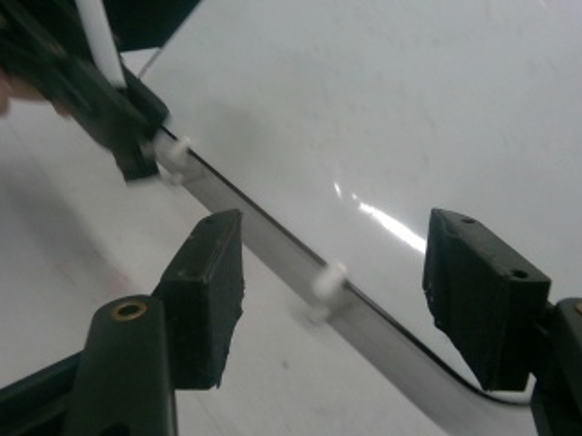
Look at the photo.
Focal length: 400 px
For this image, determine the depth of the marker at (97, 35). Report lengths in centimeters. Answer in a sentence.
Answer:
Measured from the camera, the marker at (97, 35) is 17.2 centimeters away.
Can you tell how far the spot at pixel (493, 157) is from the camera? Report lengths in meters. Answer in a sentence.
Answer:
Looking through the camera, the spot at pixel (493, 157) is about 0.206 meters away.
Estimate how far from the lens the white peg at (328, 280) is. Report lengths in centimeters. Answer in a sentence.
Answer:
From where the picture was taken, the white peg at (328, 280) is about 21.4 centimeters away.
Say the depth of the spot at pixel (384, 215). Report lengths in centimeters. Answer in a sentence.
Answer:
The z-distance from the camera to the spot at pixel (384, 215) is 22.1 centimeters.
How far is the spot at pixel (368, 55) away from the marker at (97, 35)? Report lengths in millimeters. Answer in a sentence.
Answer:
Measured point to point, the spot at pixel (368, 55) and the marker at (97, 35) are 171 millimeters apart.
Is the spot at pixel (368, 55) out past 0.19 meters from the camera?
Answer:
Yes
